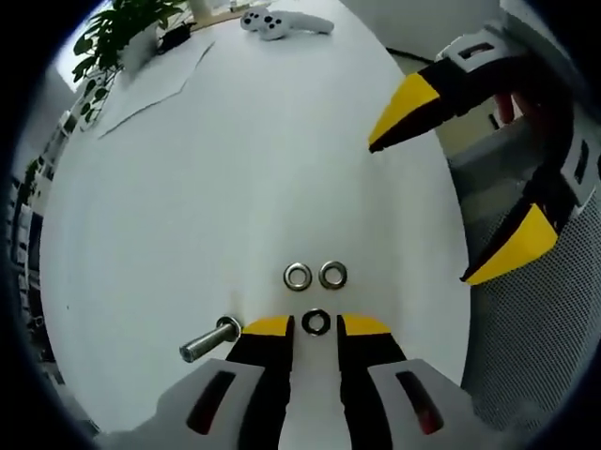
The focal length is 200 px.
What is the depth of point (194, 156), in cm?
16.0
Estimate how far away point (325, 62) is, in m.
0.20
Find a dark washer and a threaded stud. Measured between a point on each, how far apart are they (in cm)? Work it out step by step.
Dark washer: pixel (315, 322), depth: about 12.7 cm
Threaded stud: pixel (211, 339), depth: about 8.9 cm
Difference across the image: about 5.9 cm
Depth difference = 12.7 - 8.9 = 3.8 cm
Distance = sqrt(difference across the image^2 + depth difference^2) = sqrt(5.9^2 + 3.8^2) = 7.0 cm
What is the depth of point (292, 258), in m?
0.14
